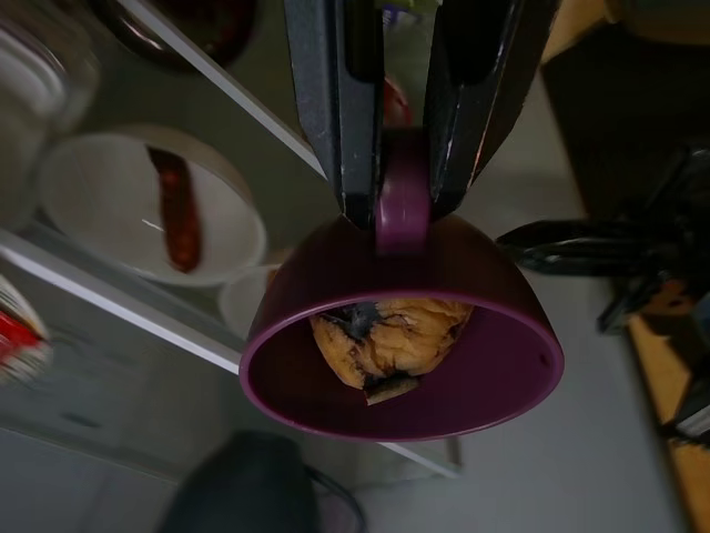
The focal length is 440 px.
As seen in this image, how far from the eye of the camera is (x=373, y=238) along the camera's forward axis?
0.101m

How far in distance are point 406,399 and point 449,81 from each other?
121mm

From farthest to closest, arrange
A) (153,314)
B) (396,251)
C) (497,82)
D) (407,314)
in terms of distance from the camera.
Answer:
(153,314) > (407,314) > (396,251) > (497,82)

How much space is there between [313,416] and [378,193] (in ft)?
0.320

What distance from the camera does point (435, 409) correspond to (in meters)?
0.156

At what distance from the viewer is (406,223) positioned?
3.42 inches

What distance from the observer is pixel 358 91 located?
68 millimetres

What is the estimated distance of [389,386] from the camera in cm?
13.9

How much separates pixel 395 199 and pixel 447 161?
0.013m

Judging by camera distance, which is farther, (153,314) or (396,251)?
(153,314)

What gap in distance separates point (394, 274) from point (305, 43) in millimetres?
45

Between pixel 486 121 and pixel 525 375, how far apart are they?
0.087m

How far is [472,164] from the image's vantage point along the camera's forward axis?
3.00 inches

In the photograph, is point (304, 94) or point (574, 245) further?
point (574, 245)

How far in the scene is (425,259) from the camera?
0.092m

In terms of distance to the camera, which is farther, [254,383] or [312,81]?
[254,383]

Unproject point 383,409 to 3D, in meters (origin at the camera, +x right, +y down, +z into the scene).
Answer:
(0.011, 0.050, 0.162)

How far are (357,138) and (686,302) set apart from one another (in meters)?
0.217

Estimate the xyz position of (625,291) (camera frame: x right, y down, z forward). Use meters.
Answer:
(0.145, 0.009, 0.231)

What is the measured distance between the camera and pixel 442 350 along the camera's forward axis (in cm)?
13.5

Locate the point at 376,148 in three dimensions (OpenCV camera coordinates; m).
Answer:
(0.004, -0.022, 0.076)

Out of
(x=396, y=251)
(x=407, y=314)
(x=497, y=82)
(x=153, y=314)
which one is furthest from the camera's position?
(x=153, y=314)

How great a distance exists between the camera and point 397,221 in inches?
3.42
